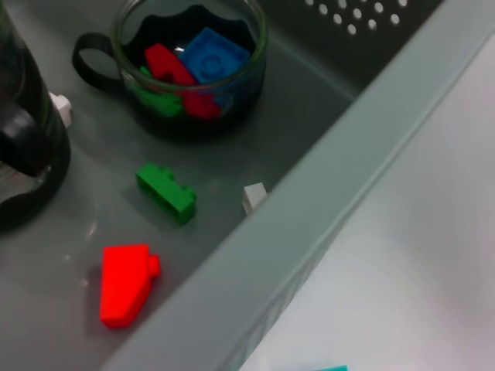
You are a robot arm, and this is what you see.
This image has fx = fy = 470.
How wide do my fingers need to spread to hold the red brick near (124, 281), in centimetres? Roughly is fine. 2 centimetres
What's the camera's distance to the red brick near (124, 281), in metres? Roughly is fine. 0.19 metres
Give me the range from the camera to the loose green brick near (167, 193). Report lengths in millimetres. 209 millimetres
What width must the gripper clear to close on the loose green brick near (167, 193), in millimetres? 13 millimetres
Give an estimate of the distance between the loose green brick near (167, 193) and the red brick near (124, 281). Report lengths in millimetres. 43 millimetres
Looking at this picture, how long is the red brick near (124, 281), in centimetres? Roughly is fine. 3 centimetres
